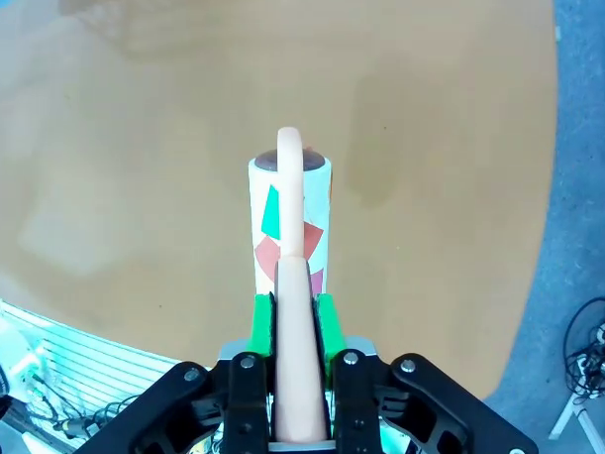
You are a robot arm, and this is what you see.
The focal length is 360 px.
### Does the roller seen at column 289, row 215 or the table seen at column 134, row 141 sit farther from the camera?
It's the table.

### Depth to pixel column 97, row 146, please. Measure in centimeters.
Approximately 43 centimeters.

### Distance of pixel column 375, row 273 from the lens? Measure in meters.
Somewhere near 0.40 meters.

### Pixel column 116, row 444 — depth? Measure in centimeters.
It's 7 centimeters away.

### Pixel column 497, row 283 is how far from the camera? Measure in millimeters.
Depth: 371 millimeters.

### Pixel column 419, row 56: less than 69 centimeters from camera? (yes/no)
yes

